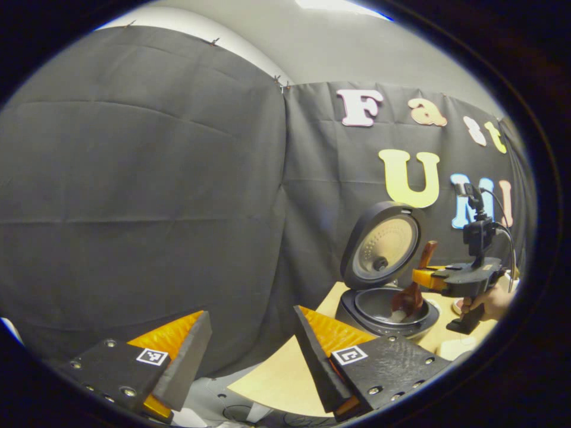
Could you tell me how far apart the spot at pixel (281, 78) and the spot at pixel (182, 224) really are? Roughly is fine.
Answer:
Roughly 154 cm.
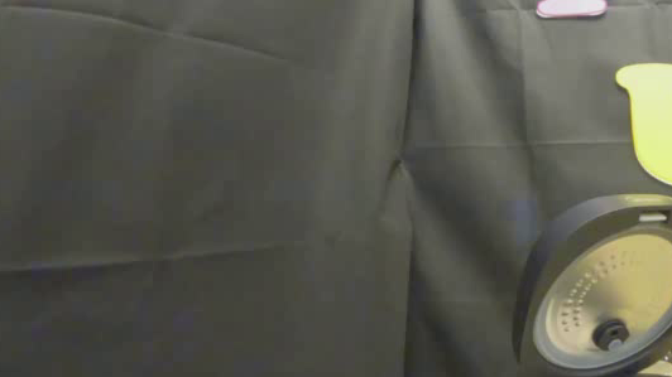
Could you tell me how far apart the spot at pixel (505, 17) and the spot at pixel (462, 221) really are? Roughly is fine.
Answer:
Roughly 65 cm.
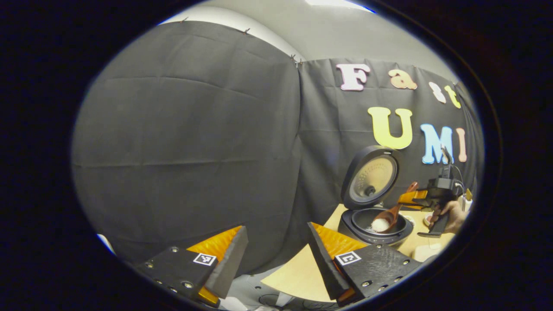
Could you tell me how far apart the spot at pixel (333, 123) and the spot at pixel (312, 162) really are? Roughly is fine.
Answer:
Roughly 37 cm.
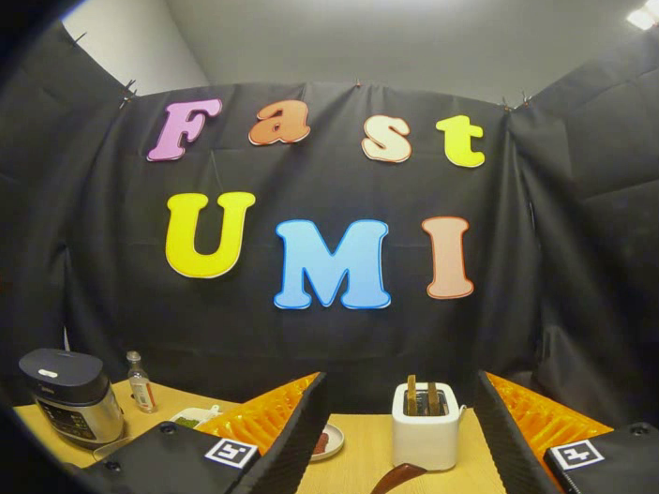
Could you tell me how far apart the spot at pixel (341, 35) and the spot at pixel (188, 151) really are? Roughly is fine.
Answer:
Roughly 192 cm.
